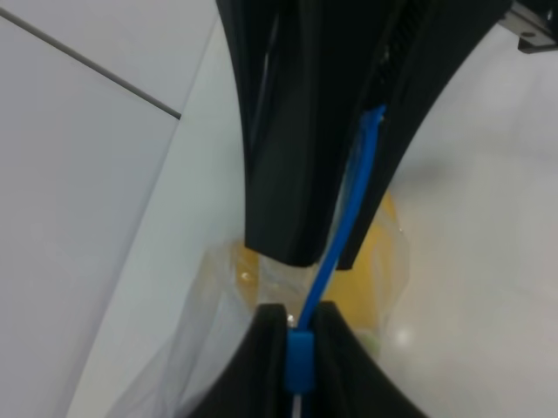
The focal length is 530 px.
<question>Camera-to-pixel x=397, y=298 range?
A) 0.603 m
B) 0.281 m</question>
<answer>B</answer>
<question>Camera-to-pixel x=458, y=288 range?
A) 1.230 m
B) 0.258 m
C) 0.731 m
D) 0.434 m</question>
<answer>B</answer>
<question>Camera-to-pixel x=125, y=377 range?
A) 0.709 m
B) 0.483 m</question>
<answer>B</answer>
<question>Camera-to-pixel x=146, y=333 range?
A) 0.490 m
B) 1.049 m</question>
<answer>A</answer>
